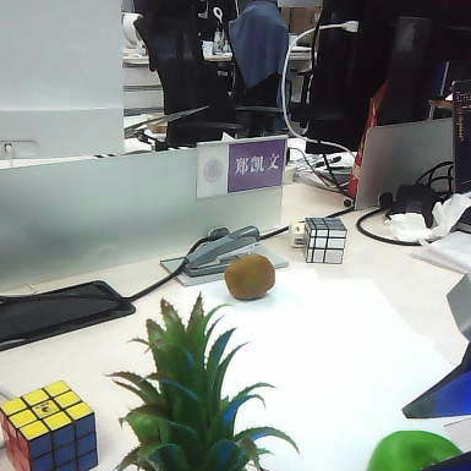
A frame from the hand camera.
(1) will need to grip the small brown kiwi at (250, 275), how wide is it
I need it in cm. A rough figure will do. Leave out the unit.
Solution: 7
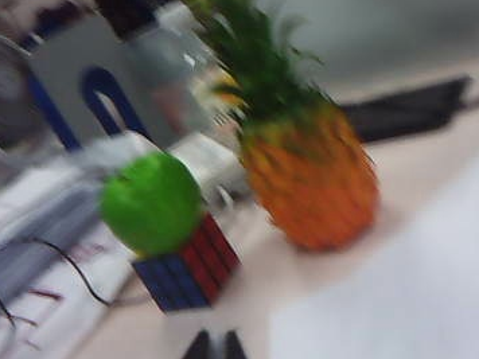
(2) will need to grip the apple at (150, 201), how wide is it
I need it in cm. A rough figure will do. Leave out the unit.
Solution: 8
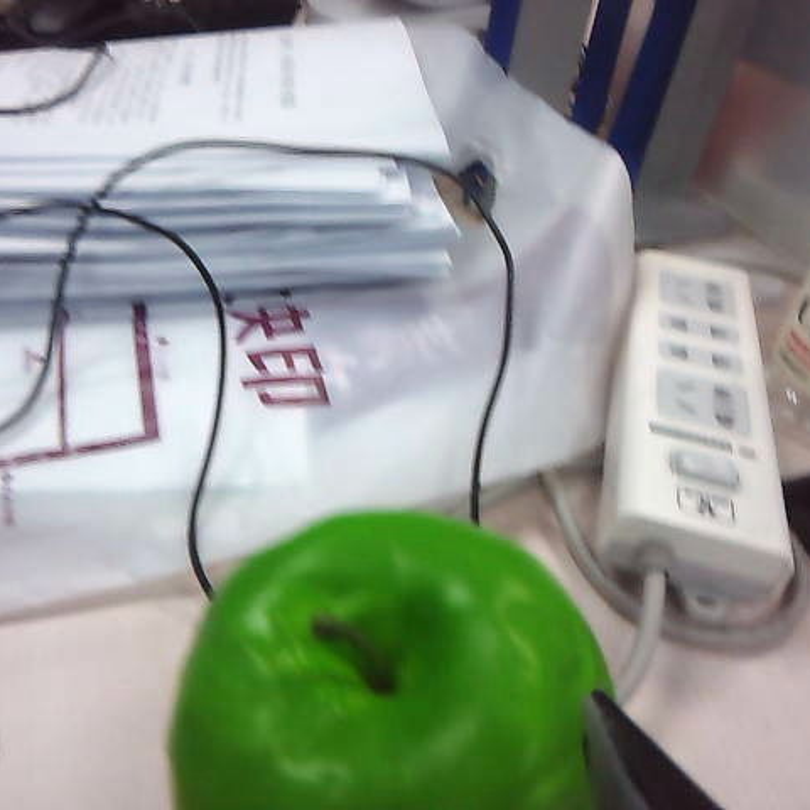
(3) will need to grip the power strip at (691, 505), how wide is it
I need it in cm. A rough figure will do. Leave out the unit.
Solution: 6
